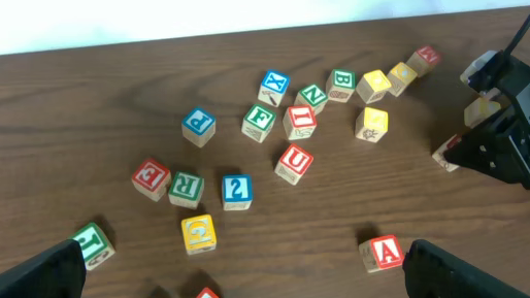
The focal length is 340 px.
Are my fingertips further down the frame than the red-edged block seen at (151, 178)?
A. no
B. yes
B
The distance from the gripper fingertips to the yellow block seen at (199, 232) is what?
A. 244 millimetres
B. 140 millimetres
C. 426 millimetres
A
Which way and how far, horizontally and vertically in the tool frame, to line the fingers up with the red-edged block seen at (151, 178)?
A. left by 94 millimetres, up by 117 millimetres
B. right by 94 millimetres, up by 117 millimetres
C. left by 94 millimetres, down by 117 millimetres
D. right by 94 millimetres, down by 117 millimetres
C
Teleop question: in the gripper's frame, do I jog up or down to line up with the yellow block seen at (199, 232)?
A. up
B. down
B
